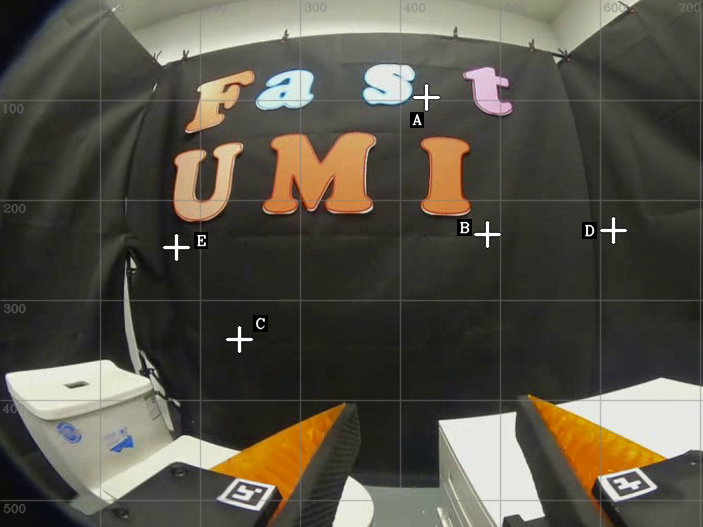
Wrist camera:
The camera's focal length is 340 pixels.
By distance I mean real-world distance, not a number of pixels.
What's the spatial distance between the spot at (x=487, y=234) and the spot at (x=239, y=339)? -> 108 cm.
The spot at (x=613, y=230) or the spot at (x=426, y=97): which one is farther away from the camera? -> The spot at (x=426, y=97).
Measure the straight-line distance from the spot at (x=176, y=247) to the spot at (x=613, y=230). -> 182 cm.
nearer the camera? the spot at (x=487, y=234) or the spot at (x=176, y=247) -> The spot at (x=487, y=234).
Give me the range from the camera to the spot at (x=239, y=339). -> 132 cm.
